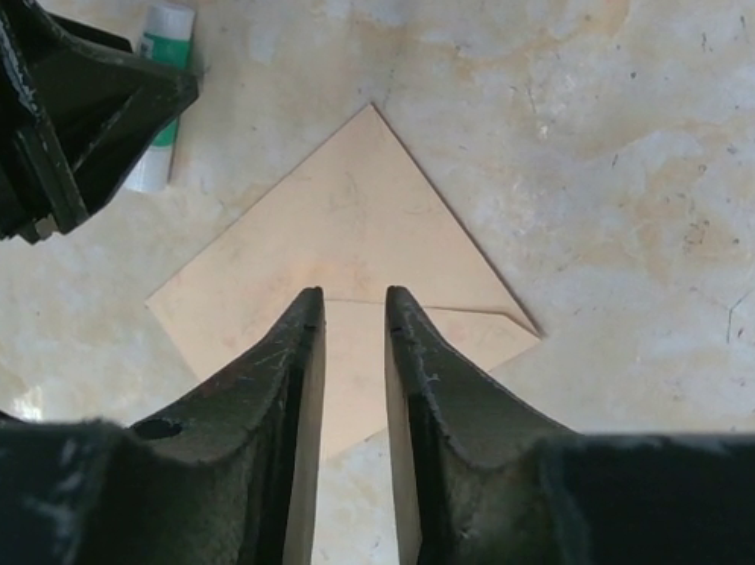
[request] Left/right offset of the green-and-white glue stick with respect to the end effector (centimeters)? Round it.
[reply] That's 8 centimeters left.
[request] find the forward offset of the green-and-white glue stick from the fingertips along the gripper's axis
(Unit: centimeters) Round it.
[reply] 15 centimeters or so.
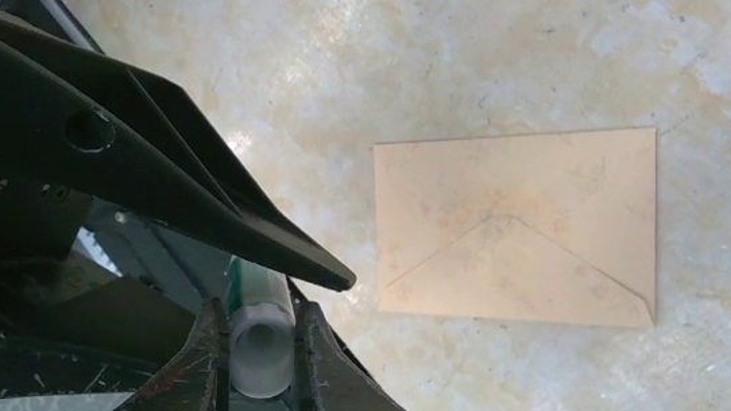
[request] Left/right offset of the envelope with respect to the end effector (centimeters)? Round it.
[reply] That's 14 centimeters right.
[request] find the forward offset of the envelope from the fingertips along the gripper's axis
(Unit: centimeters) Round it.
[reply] 15 centimeters or so.
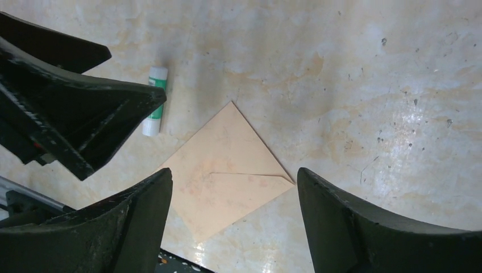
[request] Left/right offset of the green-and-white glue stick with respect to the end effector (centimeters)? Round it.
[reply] That's 9 centimeters left.
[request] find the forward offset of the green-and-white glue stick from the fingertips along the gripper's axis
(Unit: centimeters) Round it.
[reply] 15 centimeters or so.
